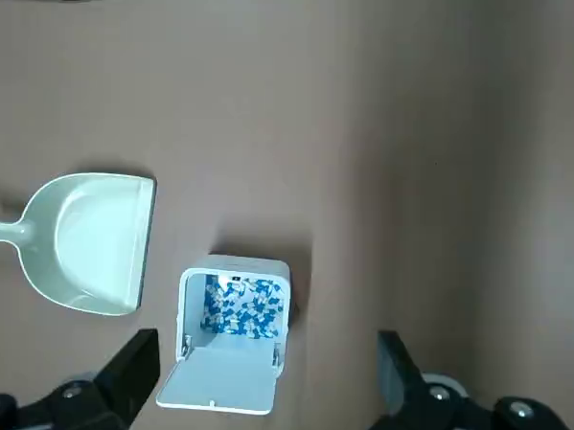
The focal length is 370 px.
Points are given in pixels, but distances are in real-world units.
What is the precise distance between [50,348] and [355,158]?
0.61m

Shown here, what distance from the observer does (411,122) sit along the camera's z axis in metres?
0.59

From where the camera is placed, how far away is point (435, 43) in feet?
1.89

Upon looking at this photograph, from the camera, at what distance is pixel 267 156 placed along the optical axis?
59.8 cm

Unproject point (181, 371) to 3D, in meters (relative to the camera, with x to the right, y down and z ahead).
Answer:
(-0.136, 0.202, 0.479)

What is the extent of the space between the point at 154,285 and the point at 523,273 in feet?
2.01

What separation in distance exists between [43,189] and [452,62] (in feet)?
2.18

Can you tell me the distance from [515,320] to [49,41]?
883 millimetres

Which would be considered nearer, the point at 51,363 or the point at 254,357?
the point at 254,357

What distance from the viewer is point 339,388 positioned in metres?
0.63

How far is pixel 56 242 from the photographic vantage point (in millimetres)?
618

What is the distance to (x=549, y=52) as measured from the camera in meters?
0.57

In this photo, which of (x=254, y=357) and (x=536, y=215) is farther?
(x=536, y=215)

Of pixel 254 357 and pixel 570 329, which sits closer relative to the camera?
pixel 254 357

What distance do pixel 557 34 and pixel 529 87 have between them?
0.09 metres

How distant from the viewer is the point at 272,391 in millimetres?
450

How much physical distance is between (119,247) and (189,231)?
119 mm

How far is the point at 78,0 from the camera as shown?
58.2 centimetres

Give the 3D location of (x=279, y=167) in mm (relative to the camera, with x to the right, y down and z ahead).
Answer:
(-12, -77, 599)

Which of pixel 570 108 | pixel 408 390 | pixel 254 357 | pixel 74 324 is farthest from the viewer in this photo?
pixel 74 324

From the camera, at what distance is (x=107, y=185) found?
23.73 inches

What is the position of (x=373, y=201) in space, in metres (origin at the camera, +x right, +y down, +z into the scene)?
(0.139, -0.022, 0.600)

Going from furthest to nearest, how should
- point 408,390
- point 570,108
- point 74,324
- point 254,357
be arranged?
point 74,324 → point 570,108 → point 254,357 → point 408,390
